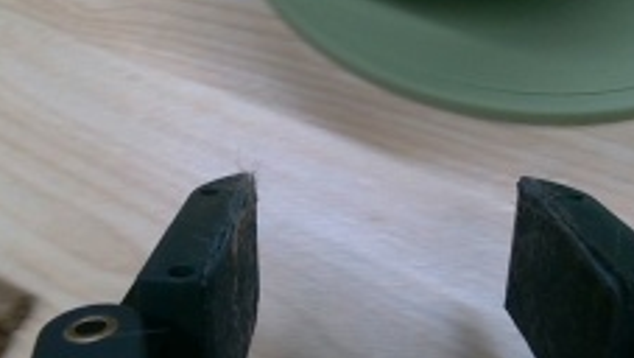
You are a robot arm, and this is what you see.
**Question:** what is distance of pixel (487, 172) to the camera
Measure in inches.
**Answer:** 5.4 in.

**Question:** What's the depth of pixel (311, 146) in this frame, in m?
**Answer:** 0.143 m.

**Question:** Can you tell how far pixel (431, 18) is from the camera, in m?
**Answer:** 0.158 m.

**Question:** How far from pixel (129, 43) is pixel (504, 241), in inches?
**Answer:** 4.2 in.

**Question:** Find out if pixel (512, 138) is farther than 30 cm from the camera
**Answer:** No.

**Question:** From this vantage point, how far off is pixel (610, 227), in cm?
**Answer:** 7.9 cm.

